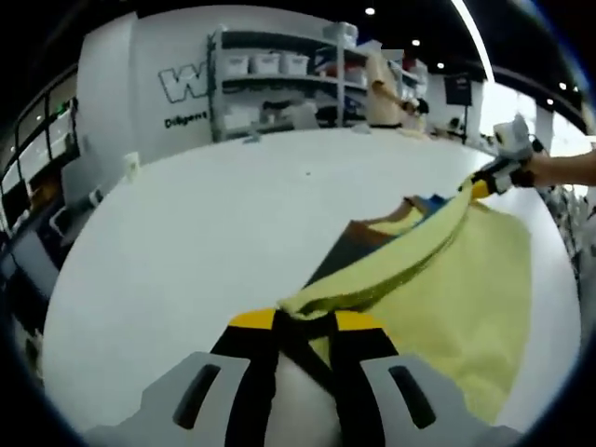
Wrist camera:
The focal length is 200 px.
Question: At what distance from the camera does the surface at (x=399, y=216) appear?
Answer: 0.23 m.

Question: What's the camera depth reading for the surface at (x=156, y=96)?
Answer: 1.44 m.

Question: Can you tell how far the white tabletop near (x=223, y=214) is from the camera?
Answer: 0.25 m.

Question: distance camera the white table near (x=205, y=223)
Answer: 0.23 m.

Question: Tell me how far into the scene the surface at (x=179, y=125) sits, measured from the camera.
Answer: 1.79 m.

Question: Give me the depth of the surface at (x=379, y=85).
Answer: 1.13 m.

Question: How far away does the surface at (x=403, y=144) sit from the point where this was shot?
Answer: 0.72 m.

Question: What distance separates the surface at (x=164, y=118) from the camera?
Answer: 1.64 m.

